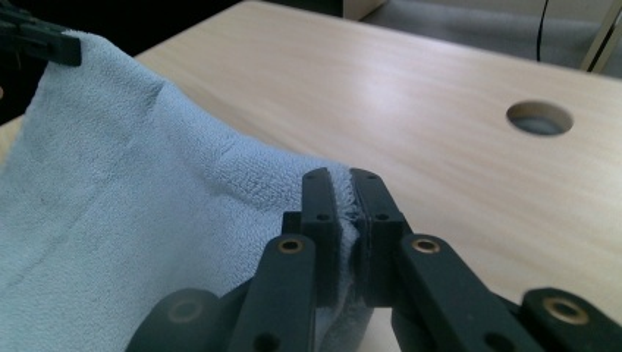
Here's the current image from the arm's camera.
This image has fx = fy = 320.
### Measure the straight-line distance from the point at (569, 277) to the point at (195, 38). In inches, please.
about 22.7 in

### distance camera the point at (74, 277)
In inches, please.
about 8.3 in

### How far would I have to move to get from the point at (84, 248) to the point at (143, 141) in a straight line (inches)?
about 3.3 in

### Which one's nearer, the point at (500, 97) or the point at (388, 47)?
the point at (500, 97)

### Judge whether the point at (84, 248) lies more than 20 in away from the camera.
no

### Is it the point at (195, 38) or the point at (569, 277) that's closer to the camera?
the point at (569, 277)

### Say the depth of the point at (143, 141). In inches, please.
about 9.2 in

